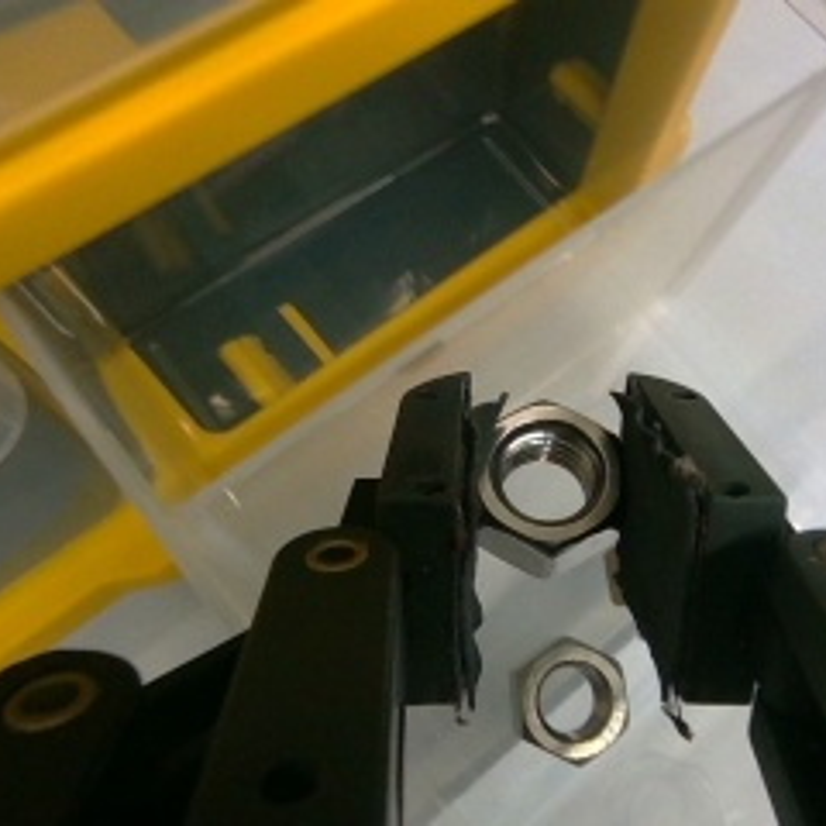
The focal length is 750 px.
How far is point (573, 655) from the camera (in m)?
0.143
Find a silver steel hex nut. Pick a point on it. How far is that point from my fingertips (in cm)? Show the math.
Where the fingertips would meet: pixel (542, 463), depth ≈ 11.4 cm
Silver steel hex nut: pixel (545, 435), depth ≈ 10.1 cm
Ahead = object depth - fingertip depth = 10.1 - 11.4 = -1.3 cm
Right of the fingertips ≈ -0.1 cm
Down from the fingertips ≈ -0.5 cm
Straight-line distance = √(ahead² + right² + down²) = √((-1.3)² + (-0.1)² + (-0.5)²) = 1.4 cm
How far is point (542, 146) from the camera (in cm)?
18.7
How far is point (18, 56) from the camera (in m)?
0.069
